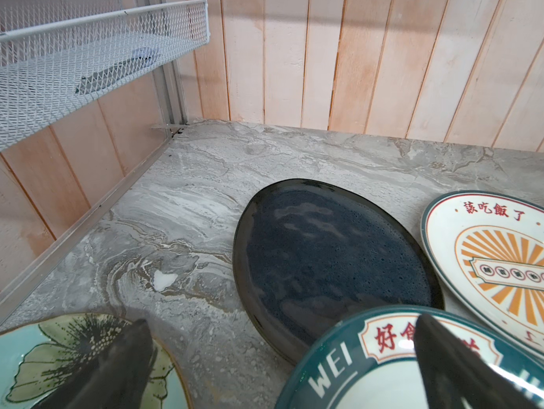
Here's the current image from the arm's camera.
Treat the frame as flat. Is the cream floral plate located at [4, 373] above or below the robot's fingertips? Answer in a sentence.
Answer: The cream floral plate located at [4, 373] appears below the robot's fingertips in the frame.
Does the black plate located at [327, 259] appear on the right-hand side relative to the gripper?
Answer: Yes.
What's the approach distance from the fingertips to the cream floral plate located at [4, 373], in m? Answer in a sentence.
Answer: The cream floral plate located at [4, 373] lies ahead of the gripper tips, along the gripper axis, by 0.038 m.
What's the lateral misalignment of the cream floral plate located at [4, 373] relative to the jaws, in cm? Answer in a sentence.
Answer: The arm's lateral step to align the jaws with the cream floral plate located at [4, 373] is 17.4 cm to the left.
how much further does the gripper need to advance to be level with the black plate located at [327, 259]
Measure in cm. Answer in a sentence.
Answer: Looking down the gripper's axis, the fingertips are behind the black plate located at [327, 259] by 12.6 cm.
